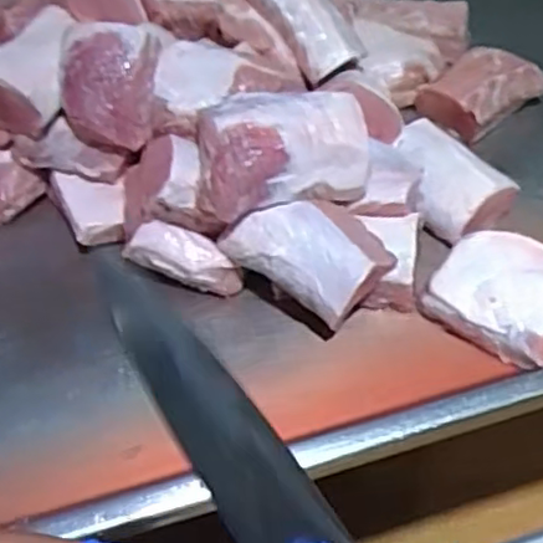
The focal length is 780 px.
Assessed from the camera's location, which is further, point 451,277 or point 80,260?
point 80,260

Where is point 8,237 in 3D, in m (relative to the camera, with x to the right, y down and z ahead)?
(-0.360, -0.046, 1.072)

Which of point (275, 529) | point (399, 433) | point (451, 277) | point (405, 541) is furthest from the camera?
point (405, 541)

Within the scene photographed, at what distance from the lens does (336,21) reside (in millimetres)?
1048

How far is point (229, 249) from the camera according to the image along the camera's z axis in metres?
0.89

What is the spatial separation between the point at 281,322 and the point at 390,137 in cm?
30.4

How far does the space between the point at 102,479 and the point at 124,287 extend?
0.24 m

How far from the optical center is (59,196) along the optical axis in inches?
40.05

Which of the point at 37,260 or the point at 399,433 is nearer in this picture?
the point at 399,433

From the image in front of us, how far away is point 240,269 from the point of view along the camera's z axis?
3.001 ft

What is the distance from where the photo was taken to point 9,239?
1.07 meters

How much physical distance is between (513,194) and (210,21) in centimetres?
47.1

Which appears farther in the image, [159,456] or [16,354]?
[16,354]

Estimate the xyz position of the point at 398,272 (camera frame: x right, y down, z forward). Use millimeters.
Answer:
(144, 1, 883)

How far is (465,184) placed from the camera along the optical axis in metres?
0.96

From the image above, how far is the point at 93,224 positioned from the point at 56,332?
151mm

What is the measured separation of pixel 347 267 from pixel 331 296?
0.116ft

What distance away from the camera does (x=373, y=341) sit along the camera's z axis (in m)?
0.91

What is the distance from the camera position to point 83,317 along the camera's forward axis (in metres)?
0.91

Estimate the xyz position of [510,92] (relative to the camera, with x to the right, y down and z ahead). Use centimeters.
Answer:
(34.2, -25.6, 111.1)

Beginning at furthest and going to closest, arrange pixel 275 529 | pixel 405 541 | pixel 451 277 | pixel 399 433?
pixel 405 541 → pixel 451 277 → pixel 399 433 → pixel 275 529

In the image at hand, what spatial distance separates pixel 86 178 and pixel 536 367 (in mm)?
587

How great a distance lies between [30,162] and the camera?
1019 millimetres
